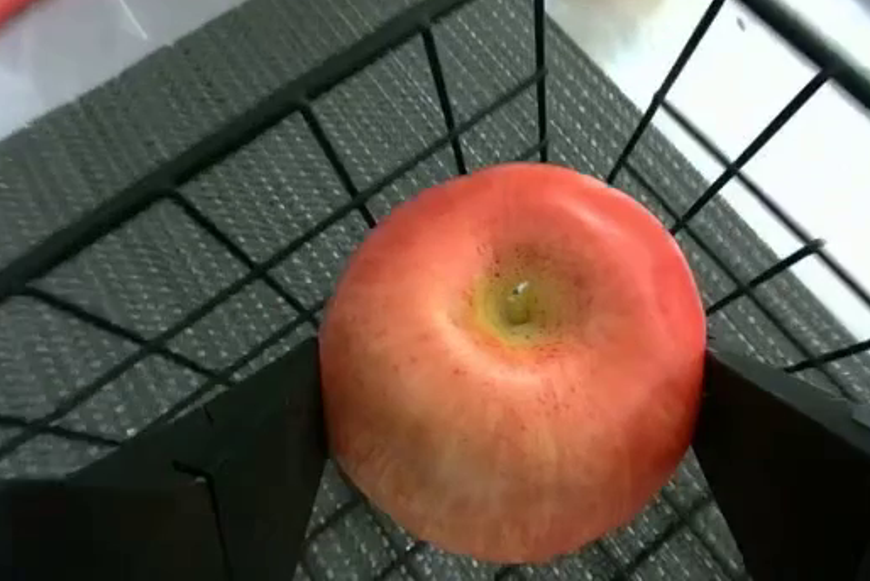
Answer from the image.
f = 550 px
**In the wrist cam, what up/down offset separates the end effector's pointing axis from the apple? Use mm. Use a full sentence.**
The vertical component of the apple's offset from the gripper axis, in the wrist image, is 15 mm up.

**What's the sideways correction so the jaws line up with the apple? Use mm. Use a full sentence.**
With respect to the gripper tips, the lateral displacement of the apple is 4 mm left.

